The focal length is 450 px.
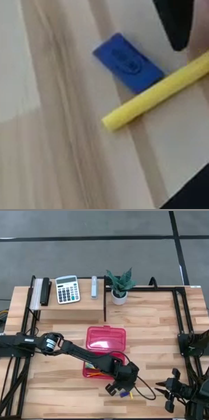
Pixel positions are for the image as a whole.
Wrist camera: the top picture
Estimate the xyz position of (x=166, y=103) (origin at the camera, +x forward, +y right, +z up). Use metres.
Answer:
(0.246, 0.034, 0.001)

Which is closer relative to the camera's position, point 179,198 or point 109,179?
point 179,198

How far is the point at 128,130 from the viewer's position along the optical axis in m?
0.245

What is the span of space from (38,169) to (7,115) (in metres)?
0.044

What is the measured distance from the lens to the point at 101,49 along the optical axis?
0.902ft

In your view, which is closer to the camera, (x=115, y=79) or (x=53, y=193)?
(x=53, y=193)

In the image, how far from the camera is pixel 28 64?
11.67 inches

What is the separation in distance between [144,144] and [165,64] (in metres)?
0.052

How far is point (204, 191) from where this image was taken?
0.278ft

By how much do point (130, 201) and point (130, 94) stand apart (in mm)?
63

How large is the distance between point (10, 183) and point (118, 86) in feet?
0.251

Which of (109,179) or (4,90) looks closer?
(109,179)

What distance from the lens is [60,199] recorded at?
23.7cm

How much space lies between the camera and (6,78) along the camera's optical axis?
29.6 centimetres

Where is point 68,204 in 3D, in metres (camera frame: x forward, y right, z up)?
(0.234, -0.016, -0.050)

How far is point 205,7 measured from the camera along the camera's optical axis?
0.897ft

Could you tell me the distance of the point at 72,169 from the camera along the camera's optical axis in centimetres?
24.4
